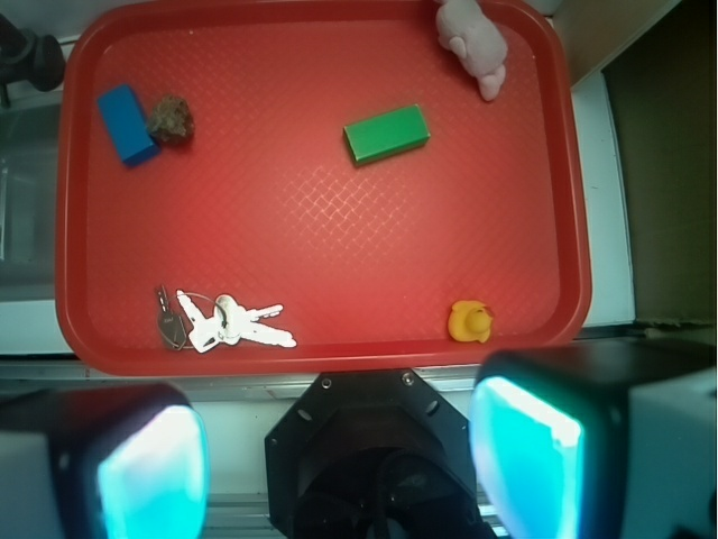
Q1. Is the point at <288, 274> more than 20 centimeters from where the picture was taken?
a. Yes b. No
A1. a. Yes

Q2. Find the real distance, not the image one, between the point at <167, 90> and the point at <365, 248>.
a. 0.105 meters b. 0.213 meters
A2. b. 0.213 meters

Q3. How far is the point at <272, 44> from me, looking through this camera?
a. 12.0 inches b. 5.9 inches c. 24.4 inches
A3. a. 12.0 inches

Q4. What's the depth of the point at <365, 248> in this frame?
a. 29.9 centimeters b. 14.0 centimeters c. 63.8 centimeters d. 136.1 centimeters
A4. a. 29.9 centimeters

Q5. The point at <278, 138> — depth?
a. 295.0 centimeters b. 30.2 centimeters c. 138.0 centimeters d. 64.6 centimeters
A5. b. 30.2 centimeters

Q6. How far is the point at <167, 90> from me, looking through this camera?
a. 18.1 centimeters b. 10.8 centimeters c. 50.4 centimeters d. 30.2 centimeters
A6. d. 30.2 centimeters

